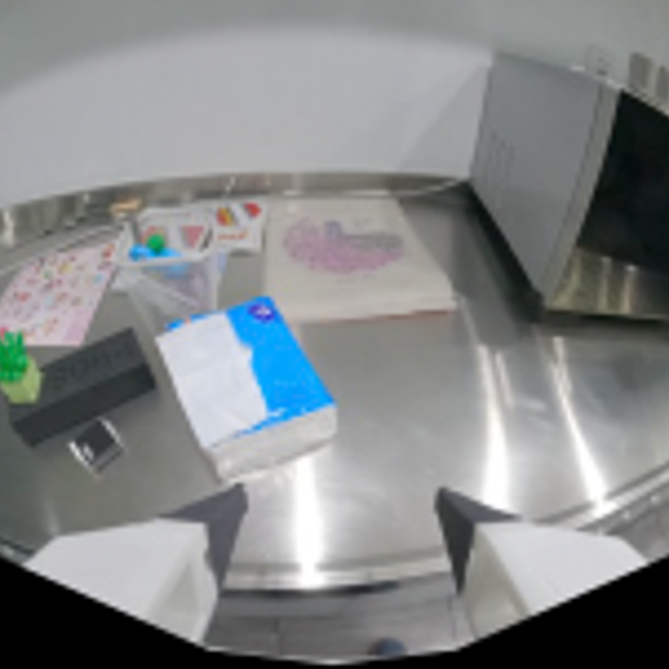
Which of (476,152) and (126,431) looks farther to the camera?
(476,152)

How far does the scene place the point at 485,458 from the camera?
0.304 m

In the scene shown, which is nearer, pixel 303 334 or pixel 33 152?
pixel 303 334

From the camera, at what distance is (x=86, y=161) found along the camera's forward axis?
545 millimetres

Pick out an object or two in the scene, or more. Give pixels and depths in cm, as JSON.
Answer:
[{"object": "picture sheets", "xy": [55, 290], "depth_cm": 43.7}, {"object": "green cactus", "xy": [11, 361], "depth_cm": 24.3}, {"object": "black block", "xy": [86, 387], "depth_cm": 29.1}, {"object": "pink-patterned sheet", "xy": [352, 259], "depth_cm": 50.1}, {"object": "steel microwave", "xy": [622, 192], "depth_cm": 38.6}]

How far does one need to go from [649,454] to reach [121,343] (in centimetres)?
55.2

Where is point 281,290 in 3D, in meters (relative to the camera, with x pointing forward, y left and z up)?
(0.449, 0.062, 0.052)

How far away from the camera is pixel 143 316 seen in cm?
35.6

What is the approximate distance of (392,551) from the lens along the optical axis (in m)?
0.247

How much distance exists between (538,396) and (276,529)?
277 mm

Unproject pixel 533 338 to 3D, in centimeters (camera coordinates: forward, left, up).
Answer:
(41.3, -23.4, -0.7)

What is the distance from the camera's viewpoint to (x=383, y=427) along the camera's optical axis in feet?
1.070

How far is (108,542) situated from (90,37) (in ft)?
2.319

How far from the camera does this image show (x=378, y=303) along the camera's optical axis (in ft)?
1.432

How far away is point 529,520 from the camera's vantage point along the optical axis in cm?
25.9

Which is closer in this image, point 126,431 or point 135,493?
point 135,493

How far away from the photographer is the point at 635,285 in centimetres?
46.6

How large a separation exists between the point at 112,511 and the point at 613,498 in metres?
0.433
